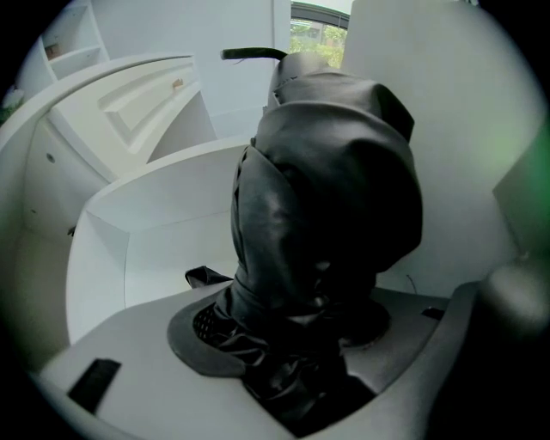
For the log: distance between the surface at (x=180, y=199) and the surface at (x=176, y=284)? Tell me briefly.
Roughly 83 mm.
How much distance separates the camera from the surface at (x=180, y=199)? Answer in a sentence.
That's 101 mm.
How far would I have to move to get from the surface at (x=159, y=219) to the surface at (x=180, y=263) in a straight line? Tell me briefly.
Straight line: 53 mm.
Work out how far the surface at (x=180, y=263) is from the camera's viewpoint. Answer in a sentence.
I'd say 110 mm.
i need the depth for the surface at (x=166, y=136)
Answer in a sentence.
I'd say 189 mm.
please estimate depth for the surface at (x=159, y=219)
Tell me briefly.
Depth: 112 mm.
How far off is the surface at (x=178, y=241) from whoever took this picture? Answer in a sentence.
Its depth is about 118 mm.
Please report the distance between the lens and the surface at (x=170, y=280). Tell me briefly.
Roughly 102 mm.
